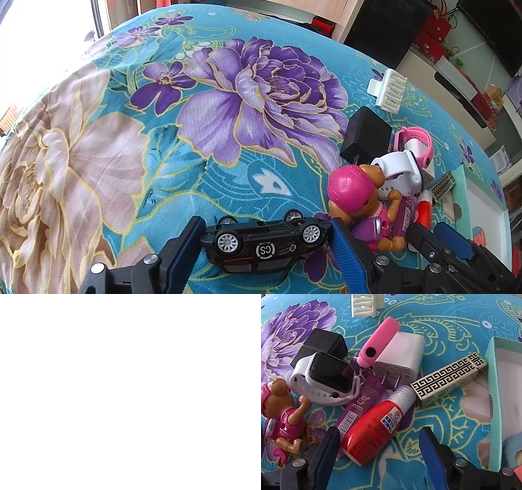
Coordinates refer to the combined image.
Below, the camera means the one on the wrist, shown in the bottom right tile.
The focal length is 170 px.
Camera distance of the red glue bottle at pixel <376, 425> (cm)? 11.6 centimetres
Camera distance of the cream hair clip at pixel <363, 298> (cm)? 18.1 centimetres
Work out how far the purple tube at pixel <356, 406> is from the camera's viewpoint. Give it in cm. 14.1 centimetres
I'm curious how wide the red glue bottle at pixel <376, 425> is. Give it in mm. 26 millimetres
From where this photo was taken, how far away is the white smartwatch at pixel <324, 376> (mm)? 121 millimetres
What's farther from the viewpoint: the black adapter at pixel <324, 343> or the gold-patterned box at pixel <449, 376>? The black adapter
